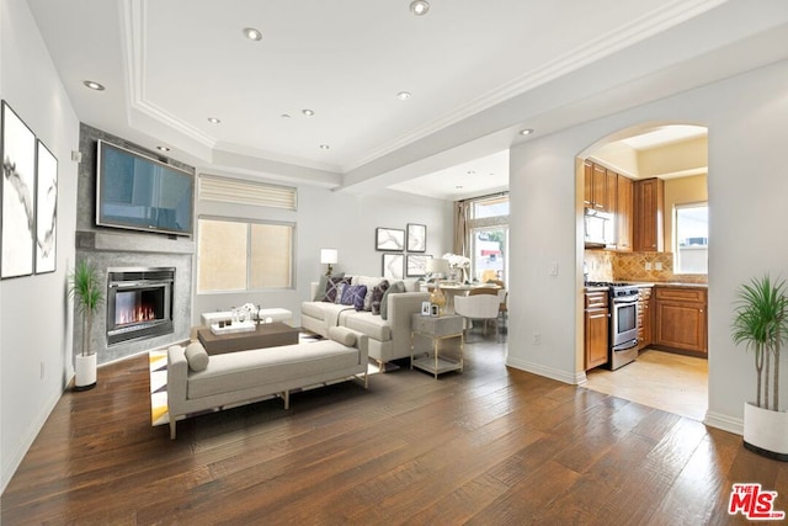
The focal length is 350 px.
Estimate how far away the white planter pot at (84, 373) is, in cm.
329.9
